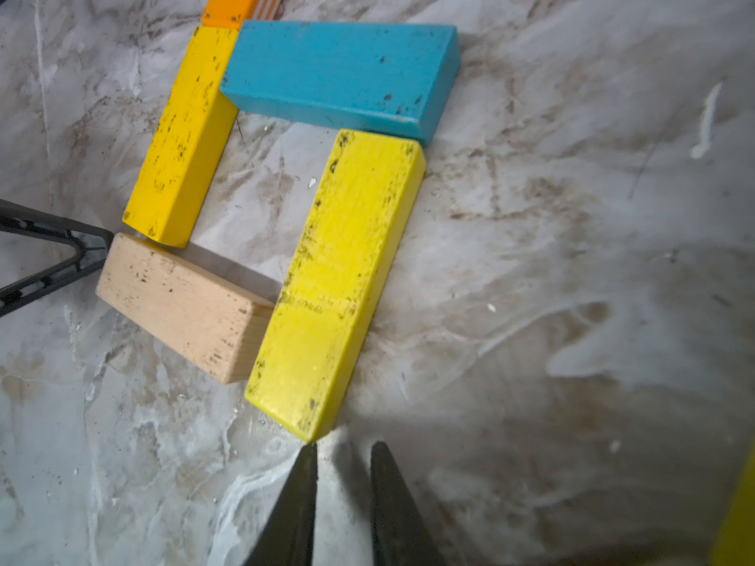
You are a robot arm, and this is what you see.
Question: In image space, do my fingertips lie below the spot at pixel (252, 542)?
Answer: No.

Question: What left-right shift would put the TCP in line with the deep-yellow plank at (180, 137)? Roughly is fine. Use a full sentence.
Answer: The arm's lateral step to align the jaws with the deep-yellow plank at (180, 137) is 0.07 meters left.

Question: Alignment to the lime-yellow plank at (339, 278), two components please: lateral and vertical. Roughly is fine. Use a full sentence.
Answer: The end effector points straight at the lime-yellow plank at (339, 278) after shifting 0.00 meters left and 0.05 meters up.

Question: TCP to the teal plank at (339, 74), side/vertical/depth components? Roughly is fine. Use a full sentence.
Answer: Relative to the gripper's fingertips, the teal plank at (339, 74) is positioned 0.00 meters left, 0.10 meters up and 0.06 meters forward.

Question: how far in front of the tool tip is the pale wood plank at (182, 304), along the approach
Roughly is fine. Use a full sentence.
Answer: Only counting the approach direction, the pale wood plank at (182, 304) is forward of the fingertip plane by 0.04 meters.

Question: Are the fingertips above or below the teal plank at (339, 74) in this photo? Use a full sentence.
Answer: In the photo, the fingertips are below the teal plank at (339, 74).

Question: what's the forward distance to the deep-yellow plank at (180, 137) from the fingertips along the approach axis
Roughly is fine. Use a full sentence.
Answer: Depth-wise, along the approach, the deep-yellow plank at (180, 137) lies in front of the fingers by 0.08 meters.

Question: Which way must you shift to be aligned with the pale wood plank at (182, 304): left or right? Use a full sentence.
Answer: For alignment with the pale wood plank at (182, 304), the direction of travel is left.

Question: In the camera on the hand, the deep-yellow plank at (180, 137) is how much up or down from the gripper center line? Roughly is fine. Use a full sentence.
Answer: From the hand camera's perspective, the deep-yellow plank at (180, 137) is offset from the gripper centerline by 0.08 meters up.

